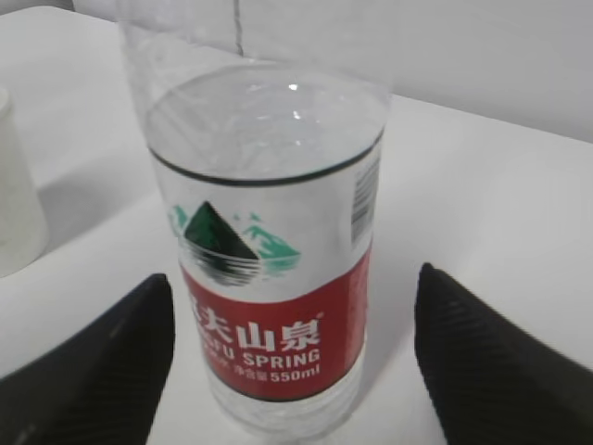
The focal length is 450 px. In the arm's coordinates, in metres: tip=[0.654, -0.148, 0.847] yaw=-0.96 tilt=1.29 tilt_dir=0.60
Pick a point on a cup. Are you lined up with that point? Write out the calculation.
Cup: at (14, 195)
Going straight down, the gripper lands at: (289, 427)
Gap right in the picture ≈ -0.150 m
Gap up in the picture ≈ 0.124 m
Picture right, in the arm's axes = (cos(yaw), sin(yaw)) = (cos(-0.96), sin(-0.96)) = (0.574, -0.819)
Picture up, in the arm's axes = (-sin(yaw), cos(yaw)) = (0.819, 0.574)
Move = gap right × picture right + gap up × picture up = -0.150 × (0.574, -0.819) + 0.124 × (0.819, 0.574) = (0.015, 0.194) m
Goal = tip + move = (0.654, -0.148) + (0.015, 0.194) = (0.669, 0.046) m
Length of the move = √(0.015² + 0.194²) = 0.195 m
Lined up (within 0.02 m)? 0.195 ≥ 0.02, so no
